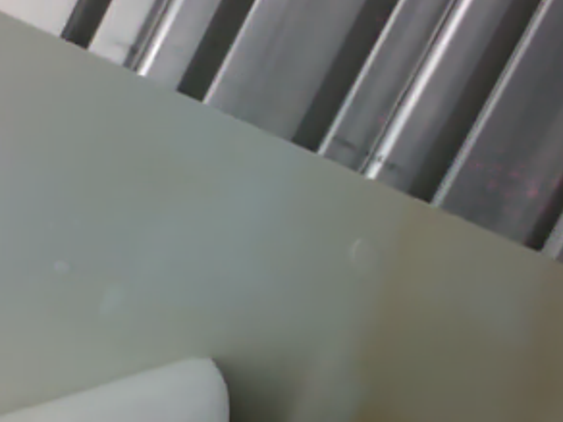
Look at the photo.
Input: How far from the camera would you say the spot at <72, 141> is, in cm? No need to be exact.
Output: 27 centimeters
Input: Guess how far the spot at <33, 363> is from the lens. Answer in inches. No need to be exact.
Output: 11 inches
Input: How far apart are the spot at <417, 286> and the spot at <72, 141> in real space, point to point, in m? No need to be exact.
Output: 0.12 meters
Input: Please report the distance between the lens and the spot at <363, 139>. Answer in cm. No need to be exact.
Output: 28 centimeters
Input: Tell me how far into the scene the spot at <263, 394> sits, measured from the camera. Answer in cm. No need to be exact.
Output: 28 centimeters
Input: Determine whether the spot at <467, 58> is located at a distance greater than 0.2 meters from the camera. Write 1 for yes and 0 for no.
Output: 1
